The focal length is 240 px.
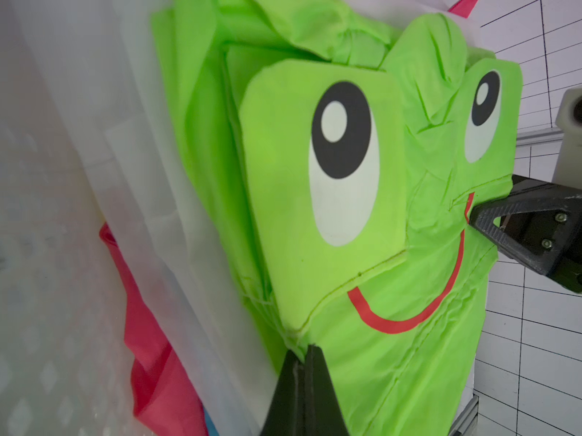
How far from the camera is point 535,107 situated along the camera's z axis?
1.923ft

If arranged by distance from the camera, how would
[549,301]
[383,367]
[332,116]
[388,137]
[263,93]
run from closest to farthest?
1. [263,93]
2. [332,116]
3. [388,137]
4. [383,367]
5. [549,301]

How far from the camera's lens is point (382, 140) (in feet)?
0.357

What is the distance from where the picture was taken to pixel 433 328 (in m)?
0.167

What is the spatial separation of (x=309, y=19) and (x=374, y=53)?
0.036 m

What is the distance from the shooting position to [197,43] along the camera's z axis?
0.064 metres

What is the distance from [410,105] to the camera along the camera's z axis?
12.2 cm

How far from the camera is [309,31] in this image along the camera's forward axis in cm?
8.0

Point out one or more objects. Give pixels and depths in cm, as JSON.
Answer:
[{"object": "green fabric", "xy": [353, 226], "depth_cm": 10.8}]

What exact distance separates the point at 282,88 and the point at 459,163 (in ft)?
0.487

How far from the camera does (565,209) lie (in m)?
0.149

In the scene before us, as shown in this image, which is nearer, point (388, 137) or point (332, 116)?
point (332, 116)

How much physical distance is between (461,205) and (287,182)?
6.18 inches

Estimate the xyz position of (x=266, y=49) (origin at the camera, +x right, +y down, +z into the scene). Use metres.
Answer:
(-0.007, -0.049, 0.075)

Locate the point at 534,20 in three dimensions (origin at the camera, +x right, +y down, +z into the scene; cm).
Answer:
(42.8, -32.7, 42.0)

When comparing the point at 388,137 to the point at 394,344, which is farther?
the point at 394,344

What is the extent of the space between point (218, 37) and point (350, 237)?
0.269 feet

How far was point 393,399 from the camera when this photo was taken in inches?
5.72
